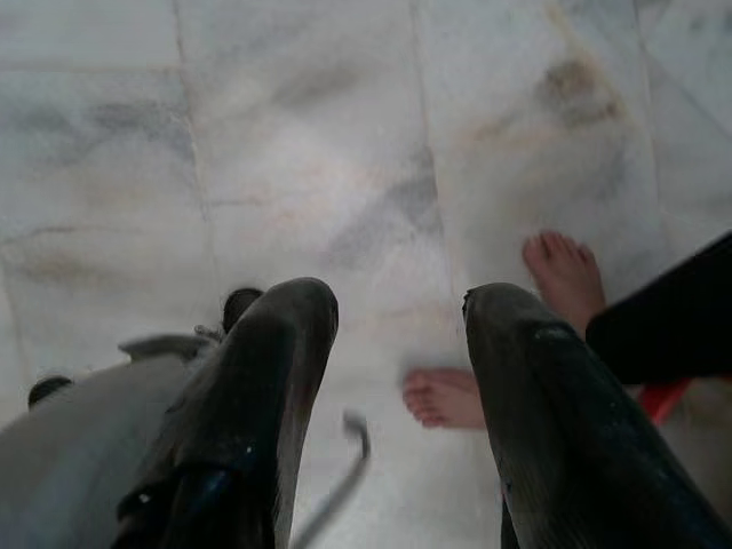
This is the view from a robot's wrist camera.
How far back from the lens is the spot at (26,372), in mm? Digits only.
621

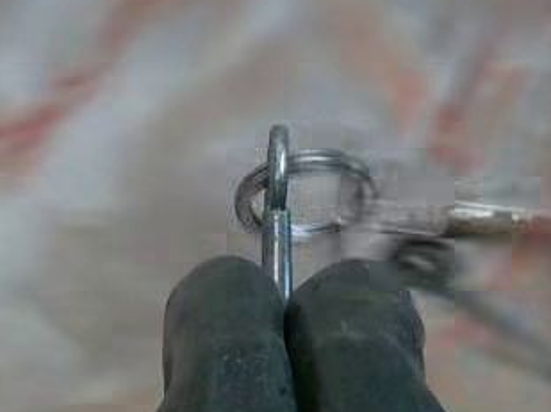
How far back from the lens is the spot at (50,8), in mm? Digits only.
210

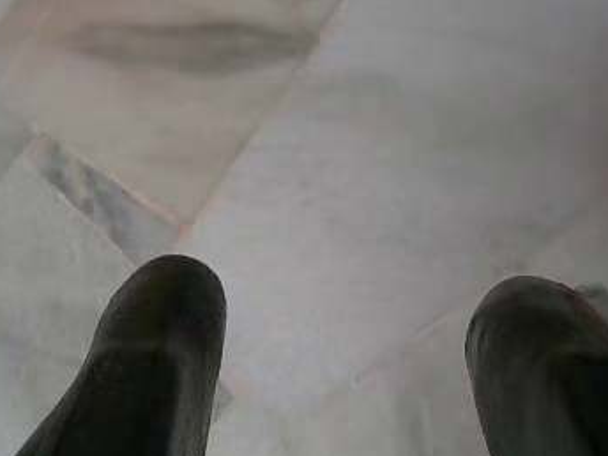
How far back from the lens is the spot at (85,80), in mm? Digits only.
740

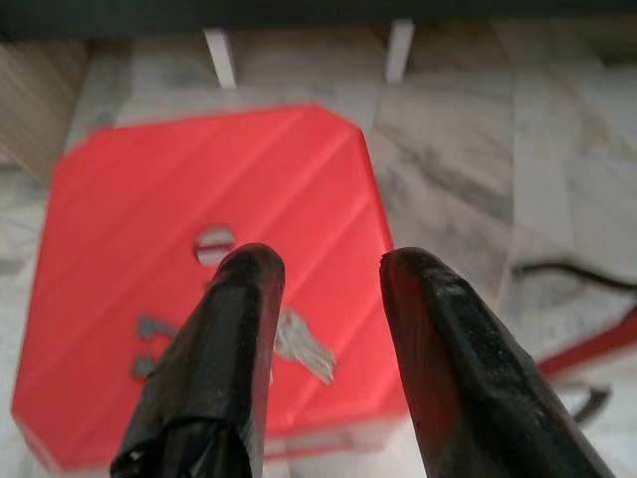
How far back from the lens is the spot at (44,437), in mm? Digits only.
246

